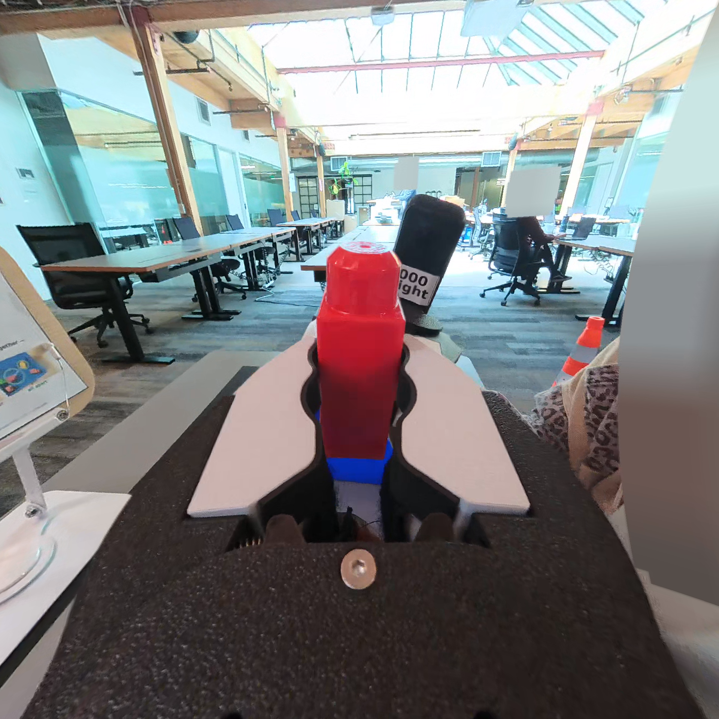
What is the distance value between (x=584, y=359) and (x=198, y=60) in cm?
633.6

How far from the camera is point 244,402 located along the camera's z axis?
9.0cm

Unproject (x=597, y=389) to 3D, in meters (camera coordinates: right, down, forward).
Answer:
(0.248, 0.031, 0.315)

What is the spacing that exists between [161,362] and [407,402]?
9.151 ft

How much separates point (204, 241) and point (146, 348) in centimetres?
144.6

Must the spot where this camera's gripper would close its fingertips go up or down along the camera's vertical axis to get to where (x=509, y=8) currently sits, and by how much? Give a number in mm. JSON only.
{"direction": "up", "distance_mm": 3080}

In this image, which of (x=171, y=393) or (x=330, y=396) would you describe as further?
(x=171, y=393)

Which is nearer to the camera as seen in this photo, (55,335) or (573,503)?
(573,503)

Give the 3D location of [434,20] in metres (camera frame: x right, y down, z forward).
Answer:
(1.010, -4.591, 4.079)

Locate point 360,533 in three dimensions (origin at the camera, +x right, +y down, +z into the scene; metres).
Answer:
(0.001, 0.222, 0.384)

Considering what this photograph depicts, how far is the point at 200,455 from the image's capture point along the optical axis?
0.244 feet

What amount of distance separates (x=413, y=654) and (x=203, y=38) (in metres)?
6.55

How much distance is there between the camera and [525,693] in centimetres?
3.8

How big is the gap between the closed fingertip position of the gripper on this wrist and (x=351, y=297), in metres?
0.04

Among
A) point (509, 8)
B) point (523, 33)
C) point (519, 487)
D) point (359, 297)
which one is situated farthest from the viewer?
point (523, 33)

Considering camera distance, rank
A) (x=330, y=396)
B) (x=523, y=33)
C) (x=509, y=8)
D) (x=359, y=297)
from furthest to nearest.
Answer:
(x=523, y=33), (x=509, y=8), (x=330, y=396), (x=359, y=297)

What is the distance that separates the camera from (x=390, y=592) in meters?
0.05

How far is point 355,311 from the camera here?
0.10m

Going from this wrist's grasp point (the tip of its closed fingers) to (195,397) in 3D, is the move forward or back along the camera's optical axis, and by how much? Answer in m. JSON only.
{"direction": "forward", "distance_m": 0.539}

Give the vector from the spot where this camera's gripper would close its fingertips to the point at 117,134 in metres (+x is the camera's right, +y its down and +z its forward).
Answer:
(-3.620, -3.348, 4.359)

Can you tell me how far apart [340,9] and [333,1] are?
0.09 metres

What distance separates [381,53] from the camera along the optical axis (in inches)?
187.08

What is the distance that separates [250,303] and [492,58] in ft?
16.53

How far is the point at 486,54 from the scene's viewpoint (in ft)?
14.72

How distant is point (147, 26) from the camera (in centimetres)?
330.4

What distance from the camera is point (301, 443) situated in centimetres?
7.7

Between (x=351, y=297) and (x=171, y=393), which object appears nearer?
(x=351, y=297)
